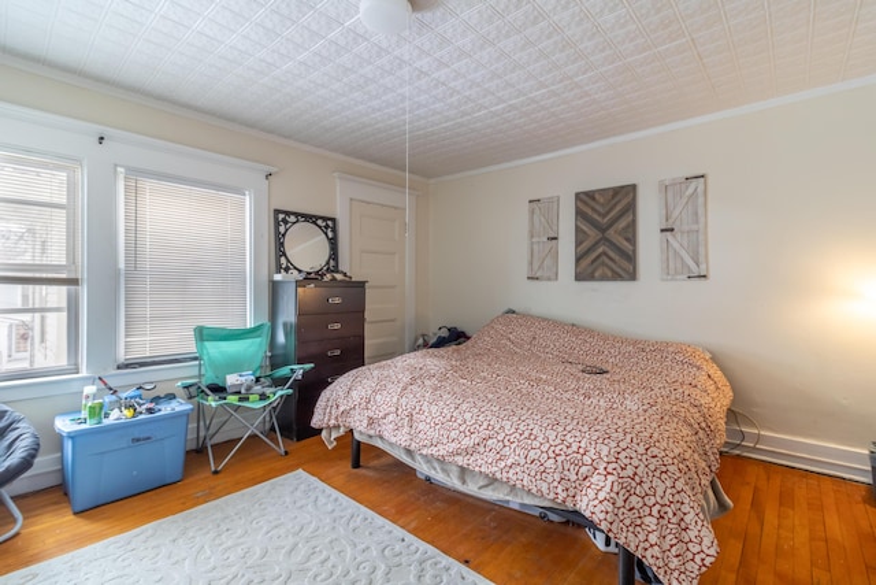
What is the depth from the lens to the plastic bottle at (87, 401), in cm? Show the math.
Edge pixels: (91, 384), (87, 420)
Real size across the view ~ 20.4 cm
Size in the image = sqrt((91 - 87)**2 + (420 - 384)**2) = 36 px
Focal length ~ 400 px
Depth = focal length * real size / size in the image = 400 * 20.4 / 36 = 226.7 cm
